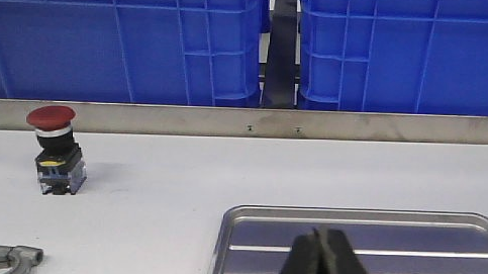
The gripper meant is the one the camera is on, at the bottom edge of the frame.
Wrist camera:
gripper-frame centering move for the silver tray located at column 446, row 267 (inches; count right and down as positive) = [4.0, 6.5]
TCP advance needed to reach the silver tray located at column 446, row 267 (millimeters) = 236
